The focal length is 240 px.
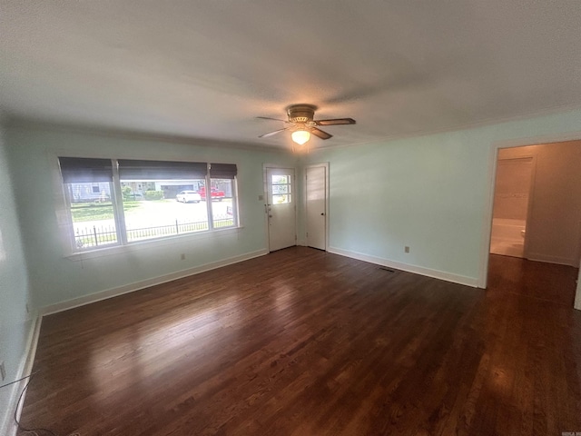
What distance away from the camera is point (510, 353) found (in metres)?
2.16

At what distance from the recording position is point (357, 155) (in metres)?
4.79

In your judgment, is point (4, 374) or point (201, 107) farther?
point (201, 107)

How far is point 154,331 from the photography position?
264 cm

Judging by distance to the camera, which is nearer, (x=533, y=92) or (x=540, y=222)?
(x=533, y=92)

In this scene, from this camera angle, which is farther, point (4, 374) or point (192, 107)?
point (192, 107)

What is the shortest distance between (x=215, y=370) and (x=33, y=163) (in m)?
3.27

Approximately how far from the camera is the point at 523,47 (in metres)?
1.46

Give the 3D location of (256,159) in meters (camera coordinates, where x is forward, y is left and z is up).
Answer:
(5.14, 0.74, 1.27)

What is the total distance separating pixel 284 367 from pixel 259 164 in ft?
13.2

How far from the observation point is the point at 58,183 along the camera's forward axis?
9.96 ft

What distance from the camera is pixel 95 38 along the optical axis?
1291mm

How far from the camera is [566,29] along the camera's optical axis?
4.22 feet

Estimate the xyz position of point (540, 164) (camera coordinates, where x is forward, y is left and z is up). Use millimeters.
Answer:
(4363, -4613, 979)

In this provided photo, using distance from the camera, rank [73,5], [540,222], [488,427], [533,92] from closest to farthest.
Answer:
[73,5] → [488,427] → [533,92] → [540,222]

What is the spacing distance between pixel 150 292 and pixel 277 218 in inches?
120

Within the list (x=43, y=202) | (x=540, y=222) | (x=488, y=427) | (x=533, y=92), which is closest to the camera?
(x=488, y=427)

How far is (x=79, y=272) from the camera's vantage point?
3.26 meters

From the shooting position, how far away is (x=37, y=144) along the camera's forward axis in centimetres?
289

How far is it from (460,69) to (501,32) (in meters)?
0.43

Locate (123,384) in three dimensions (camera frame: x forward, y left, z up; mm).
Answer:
(1939, 1373, -1366)

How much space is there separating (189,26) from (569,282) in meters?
5.61

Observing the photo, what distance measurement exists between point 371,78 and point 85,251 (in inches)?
161
